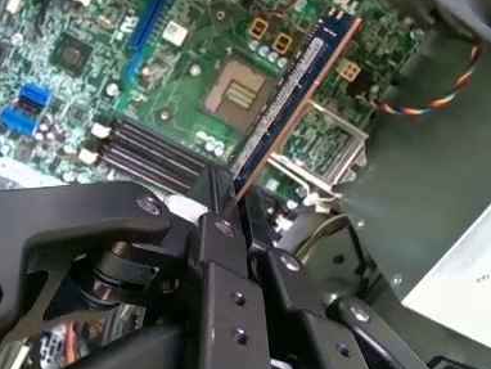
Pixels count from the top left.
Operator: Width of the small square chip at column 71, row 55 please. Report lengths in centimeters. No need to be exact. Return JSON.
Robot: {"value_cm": 2}
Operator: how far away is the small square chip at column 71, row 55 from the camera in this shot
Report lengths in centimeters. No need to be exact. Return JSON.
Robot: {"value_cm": 33}
